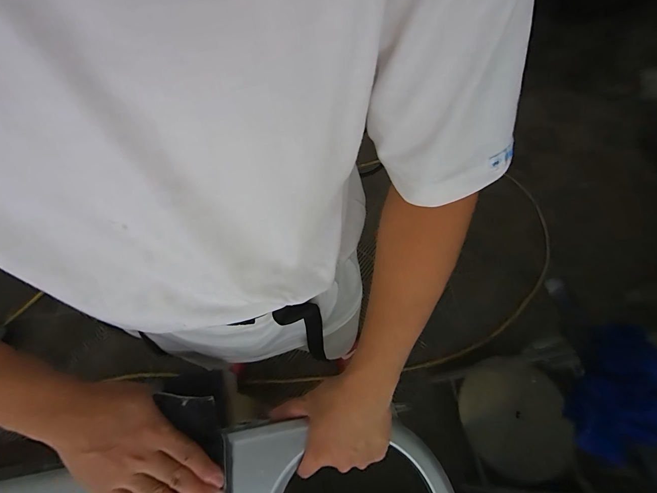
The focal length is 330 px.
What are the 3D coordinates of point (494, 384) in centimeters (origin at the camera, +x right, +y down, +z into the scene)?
(50.3, 41.9, 105.1)

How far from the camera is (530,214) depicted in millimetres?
1481

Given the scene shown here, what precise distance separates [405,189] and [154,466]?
35.2 centimetres

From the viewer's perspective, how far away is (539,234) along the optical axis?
56.14 inches

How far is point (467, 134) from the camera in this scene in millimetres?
238

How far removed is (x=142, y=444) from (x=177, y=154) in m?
0.298

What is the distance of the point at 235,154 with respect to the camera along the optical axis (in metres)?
0.182

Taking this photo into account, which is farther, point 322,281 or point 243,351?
point 243,351

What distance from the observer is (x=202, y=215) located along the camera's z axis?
211mm

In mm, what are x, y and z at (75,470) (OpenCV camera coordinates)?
(-240, 211, 304)

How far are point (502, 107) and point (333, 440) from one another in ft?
1.096

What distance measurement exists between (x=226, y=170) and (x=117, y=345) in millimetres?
1272

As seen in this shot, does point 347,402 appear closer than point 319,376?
Yes

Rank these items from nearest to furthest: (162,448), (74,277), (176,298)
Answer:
1. (74,277)
2. (176,298)
3. (162,448)

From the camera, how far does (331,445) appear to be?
0.341m

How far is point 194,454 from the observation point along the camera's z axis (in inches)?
13.09

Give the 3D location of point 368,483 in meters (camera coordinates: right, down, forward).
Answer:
(0.115, 0.713, 1.026)

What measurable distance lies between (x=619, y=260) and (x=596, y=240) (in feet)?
0.576

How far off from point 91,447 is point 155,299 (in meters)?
0.159

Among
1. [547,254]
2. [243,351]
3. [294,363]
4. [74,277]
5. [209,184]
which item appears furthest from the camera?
[547,254]

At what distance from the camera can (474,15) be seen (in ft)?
0.566

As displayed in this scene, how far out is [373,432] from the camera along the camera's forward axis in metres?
0.345

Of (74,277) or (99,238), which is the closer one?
(99,238)
